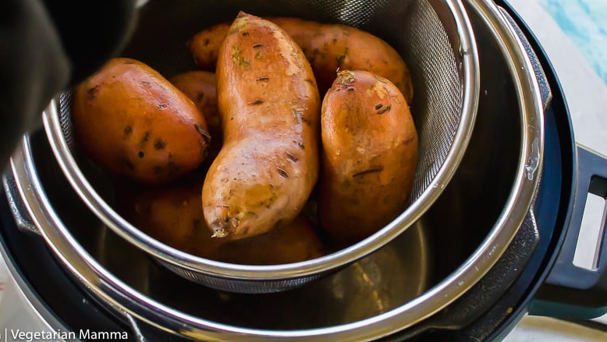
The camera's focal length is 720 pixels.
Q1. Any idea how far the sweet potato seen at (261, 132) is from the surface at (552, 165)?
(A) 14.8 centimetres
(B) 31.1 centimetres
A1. A

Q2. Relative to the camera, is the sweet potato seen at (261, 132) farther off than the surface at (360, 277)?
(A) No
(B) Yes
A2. A

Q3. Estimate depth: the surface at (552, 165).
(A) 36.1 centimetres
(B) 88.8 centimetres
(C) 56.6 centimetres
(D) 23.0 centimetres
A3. A

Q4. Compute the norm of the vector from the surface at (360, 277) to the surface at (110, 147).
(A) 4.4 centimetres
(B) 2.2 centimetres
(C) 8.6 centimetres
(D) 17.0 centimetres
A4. D

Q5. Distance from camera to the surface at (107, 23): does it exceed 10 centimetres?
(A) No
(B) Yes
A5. B

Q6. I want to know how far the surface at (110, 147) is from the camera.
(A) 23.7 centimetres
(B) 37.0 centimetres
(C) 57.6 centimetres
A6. B

